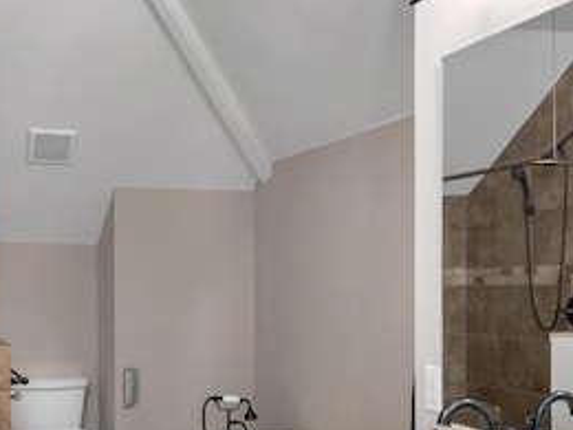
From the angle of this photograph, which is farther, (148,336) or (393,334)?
(148,336)

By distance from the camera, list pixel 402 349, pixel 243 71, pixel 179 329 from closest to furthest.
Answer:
pixel 402 349, pixel 243 71, pixel 179 329

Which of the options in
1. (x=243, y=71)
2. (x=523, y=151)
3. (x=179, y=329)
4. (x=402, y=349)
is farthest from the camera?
(x=179, y=329)

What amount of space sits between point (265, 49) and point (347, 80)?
45cm

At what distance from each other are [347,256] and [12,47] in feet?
5.66

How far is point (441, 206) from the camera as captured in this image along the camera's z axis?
2291 mm

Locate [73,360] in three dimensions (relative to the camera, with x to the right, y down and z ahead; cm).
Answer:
(-120, 82, 478)

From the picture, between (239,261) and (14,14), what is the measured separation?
1771 mm

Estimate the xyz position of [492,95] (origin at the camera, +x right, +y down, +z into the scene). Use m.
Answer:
(0.50, -0.29, 2.12)

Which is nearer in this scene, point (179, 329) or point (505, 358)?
point (505, 358)

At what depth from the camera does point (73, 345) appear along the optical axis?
4791mm

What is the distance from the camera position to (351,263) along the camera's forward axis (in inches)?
145

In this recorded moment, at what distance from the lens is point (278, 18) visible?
3367 mm

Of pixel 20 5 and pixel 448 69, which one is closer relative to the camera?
pixel 448 69

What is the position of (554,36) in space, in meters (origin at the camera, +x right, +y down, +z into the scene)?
(0.59, -0.39, 1.91)

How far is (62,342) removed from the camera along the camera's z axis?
15.6 feet

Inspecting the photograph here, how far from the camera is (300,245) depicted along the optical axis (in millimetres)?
4198

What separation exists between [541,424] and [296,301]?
7.95ft

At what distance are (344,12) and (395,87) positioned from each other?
0.32m

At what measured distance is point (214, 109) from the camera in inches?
173

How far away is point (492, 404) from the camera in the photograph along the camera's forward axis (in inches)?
80.2

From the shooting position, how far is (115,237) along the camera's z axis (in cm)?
453

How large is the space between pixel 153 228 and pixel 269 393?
3.55ft
